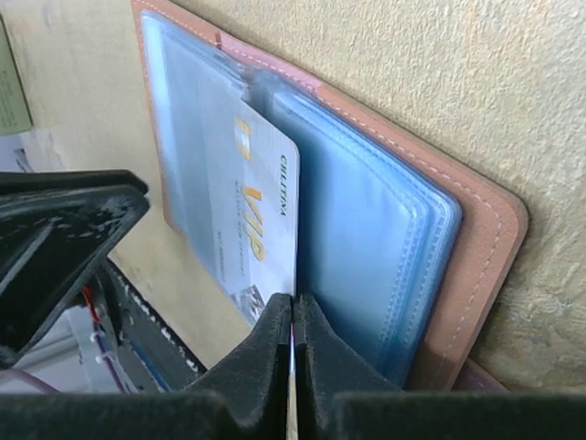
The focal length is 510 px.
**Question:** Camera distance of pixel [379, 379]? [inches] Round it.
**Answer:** Close to 3 inches.

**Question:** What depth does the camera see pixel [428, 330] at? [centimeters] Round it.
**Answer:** Approximately 11 centimeters.

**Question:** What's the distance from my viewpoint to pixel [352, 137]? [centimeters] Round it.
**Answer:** Depth: 11 centimeters.

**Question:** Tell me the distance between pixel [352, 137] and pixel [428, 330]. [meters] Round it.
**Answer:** Around 0.05 meters, point to point.

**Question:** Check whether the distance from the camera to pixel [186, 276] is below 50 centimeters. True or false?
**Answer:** true

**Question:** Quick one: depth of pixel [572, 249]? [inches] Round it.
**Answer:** Maybe 3 inches.

